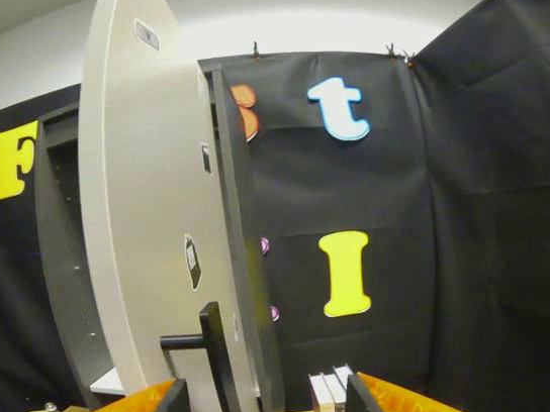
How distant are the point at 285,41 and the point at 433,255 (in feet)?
3.351

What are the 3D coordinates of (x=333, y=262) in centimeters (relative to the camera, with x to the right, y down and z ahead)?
(18.0, 19.6, 99.7)

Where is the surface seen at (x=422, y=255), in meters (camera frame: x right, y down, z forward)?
(0.483, 0.177, 1.001)

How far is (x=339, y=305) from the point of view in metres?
0.987

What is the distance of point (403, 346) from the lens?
38.41 inches

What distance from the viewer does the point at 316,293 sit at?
986 millimetres

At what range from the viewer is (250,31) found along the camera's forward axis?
1111 millimetres

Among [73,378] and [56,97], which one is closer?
[73,378]

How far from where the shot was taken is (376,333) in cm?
98.0

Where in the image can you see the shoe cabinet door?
(148, 269)

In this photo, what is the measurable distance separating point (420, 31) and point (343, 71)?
1.577ft

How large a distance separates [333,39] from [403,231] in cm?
86.0

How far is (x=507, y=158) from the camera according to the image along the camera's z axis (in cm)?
71.7

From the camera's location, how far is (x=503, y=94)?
0.685 meters

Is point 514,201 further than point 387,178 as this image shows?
No

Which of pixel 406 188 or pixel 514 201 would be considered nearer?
pixel 514 201

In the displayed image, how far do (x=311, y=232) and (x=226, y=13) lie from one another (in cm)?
104.4

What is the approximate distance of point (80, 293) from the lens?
1.891ft
